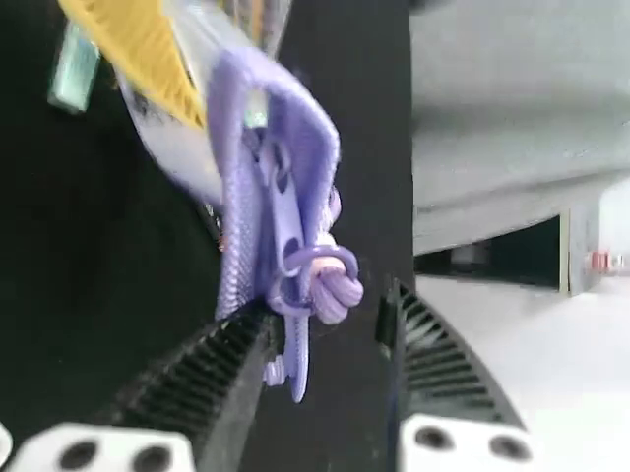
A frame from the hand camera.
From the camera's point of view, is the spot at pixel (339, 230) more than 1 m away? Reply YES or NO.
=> NO
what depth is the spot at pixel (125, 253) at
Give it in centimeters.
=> Close to 28.2 cm.
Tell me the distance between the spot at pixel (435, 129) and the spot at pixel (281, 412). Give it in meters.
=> My estimate is 0.514 m.
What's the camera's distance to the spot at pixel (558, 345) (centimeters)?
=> About 156.9 cm.
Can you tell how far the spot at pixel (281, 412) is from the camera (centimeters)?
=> About 38.0 cm from the camera.
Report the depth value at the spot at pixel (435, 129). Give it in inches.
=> 28.1 in, roughly.
